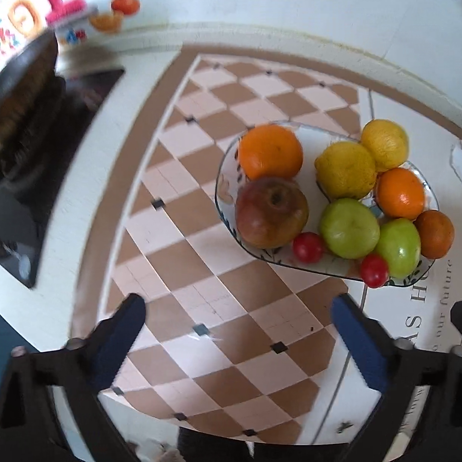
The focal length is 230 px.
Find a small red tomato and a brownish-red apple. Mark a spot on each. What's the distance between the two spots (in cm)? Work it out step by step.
Small red tomato: pixel (308, 244), depth ≈ 19.9 cm
Brownish-red apple: pixel (272, 212), depth ≈ 17.9 cm
Difference in the image plane ≈ 4.5 cm
Depth difference = 19.9 - 17.9 = 2.0 cm
Total distance = sqrt(difference in the image plane^2 + depth difference^2) = sqrt(4.5^2 + 2.0^2) = 4.9 cm
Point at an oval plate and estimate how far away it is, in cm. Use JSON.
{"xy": [314, 139], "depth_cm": 24.4}
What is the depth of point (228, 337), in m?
0.222
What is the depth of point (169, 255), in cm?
24.2
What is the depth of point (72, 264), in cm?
24.3
